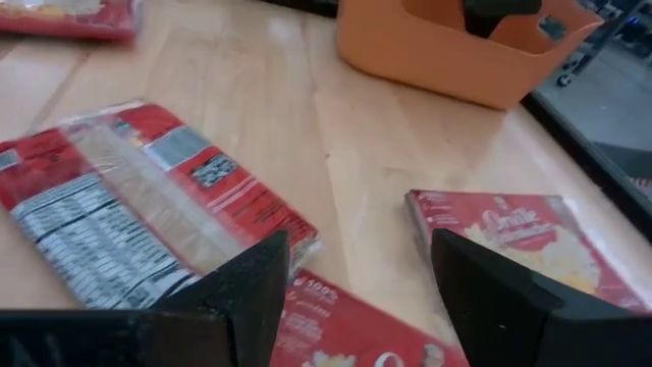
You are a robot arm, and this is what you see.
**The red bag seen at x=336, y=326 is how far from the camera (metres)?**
0.151

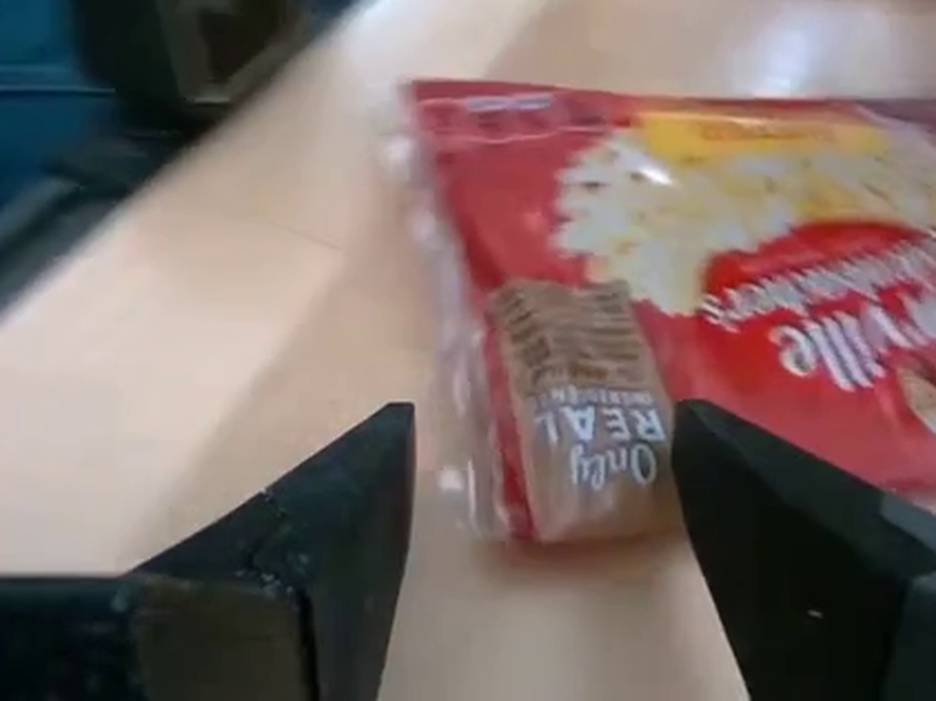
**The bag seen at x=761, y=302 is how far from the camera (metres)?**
0.127

